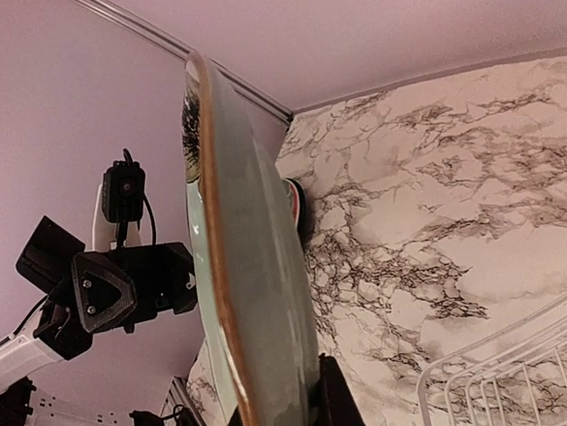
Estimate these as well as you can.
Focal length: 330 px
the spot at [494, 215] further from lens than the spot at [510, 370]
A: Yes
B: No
A
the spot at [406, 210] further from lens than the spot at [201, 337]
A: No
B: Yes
A
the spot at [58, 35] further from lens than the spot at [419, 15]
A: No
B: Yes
B
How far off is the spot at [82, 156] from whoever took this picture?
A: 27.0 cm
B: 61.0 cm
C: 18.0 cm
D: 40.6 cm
B
